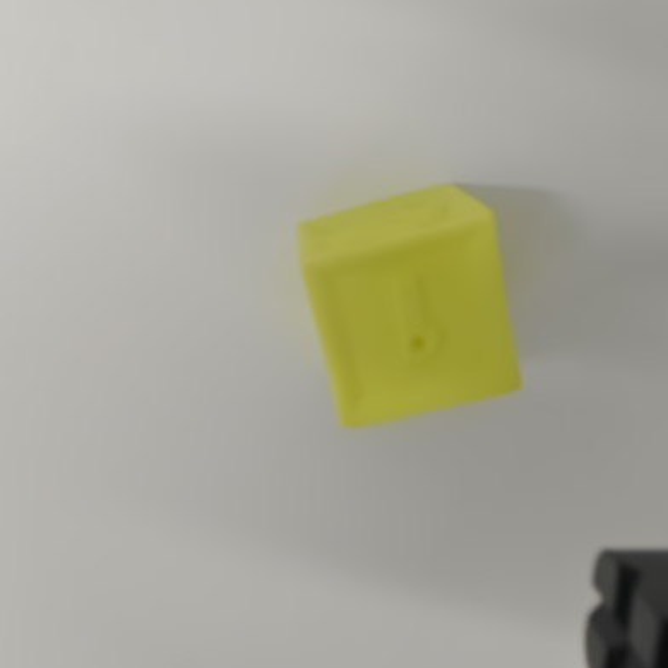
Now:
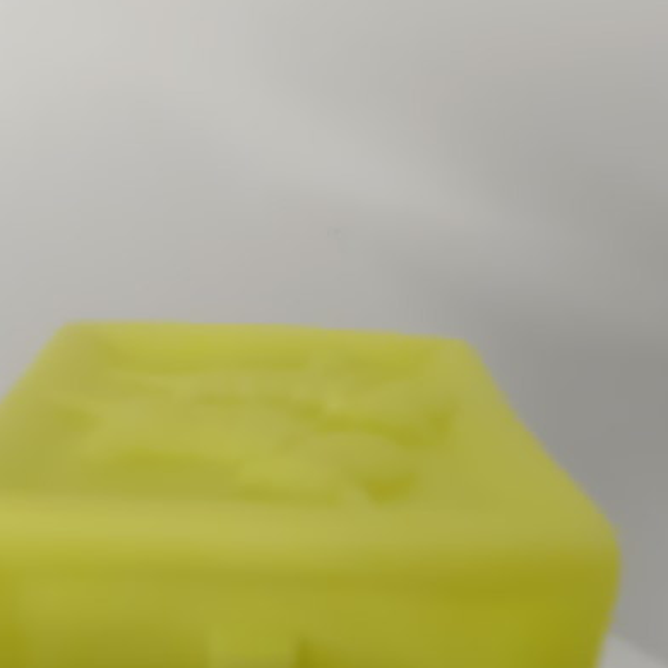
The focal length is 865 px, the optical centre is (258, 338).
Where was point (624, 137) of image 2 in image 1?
out of view
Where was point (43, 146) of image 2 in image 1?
[189, 215]
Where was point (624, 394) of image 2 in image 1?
out of view
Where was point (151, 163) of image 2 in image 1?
[279, 201]
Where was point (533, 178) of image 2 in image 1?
[603, 115]
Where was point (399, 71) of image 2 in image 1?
[465, 62]
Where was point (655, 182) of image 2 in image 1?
out of view
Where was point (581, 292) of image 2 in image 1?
out of view
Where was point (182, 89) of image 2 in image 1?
[289, 134]
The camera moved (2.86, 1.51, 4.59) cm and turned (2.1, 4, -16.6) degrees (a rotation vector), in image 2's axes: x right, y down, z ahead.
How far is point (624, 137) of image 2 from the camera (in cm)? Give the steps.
Match in image 1: out of view, so can't triangulate
Estimated depth: about 24.1 cm
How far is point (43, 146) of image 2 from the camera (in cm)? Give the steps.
Match in image 1: (189, 215)
Lens distortion: small
Corrected for the turn = (189, 215) rotated by (-2.1, -4, 16.6) degrees = (163, 223)
Shift in x = 163 - 43 = 120 px
Pixels from centre = 163 - 258 = -95 px
Depth = (focal length * move right - pixels from centre * move ahead) / shift = (865 * 2.86 - (-95) * 4.59) / 120 = (2473.9 - (-436.05)) / 120 = 2909.95 / 120 = 24.2 cm
